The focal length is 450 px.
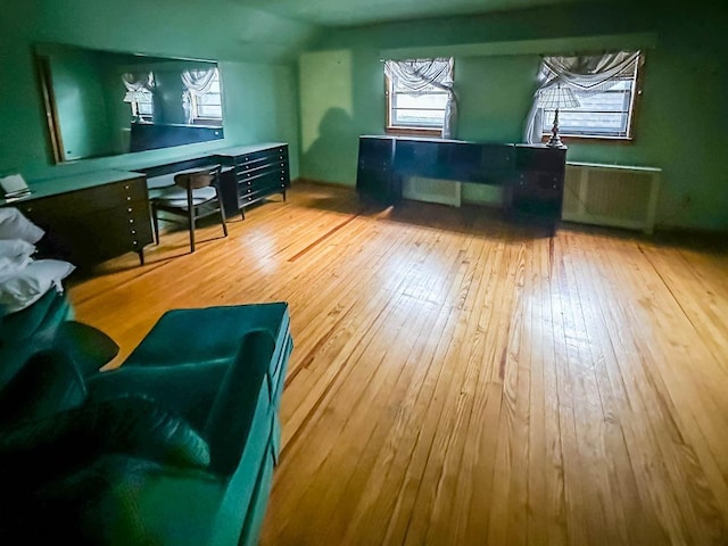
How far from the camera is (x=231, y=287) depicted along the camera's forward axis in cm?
344

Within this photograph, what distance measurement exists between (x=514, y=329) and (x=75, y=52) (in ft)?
13.0

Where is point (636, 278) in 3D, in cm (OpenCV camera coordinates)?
(215, 4, 358)

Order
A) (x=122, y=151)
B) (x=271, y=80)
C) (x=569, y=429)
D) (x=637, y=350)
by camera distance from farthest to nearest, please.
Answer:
(x=271, y=80) → (x=122, y=151) → (x=637, y=350) → (x=569, y=429)

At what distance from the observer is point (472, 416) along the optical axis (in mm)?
2080

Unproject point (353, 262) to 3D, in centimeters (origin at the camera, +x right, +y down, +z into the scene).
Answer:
(-9, -9, 394)

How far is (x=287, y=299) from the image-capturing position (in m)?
3.24

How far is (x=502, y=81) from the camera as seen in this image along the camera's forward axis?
203 inches

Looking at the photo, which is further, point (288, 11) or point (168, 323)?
point (288, 11)

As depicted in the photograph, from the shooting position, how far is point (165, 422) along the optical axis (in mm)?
887

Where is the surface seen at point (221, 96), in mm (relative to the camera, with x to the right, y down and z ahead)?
(-1658, -2054, 5266)

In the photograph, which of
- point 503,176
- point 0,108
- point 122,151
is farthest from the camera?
point 503,176

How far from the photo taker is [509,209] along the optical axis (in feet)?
16.9

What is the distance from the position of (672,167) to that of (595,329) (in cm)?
278

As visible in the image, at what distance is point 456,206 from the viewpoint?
566 cm

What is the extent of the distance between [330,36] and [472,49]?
80.7 inches

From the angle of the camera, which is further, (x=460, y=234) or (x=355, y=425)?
(x=460, y=234)

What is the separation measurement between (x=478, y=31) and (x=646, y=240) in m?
2.91

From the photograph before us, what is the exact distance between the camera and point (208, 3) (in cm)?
402

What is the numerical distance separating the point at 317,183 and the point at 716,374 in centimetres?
545

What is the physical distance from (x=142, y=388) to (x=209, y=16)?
3948mm

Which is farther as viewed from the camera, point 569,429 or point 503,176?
point 503,176

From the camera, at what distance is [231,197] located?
5047mm
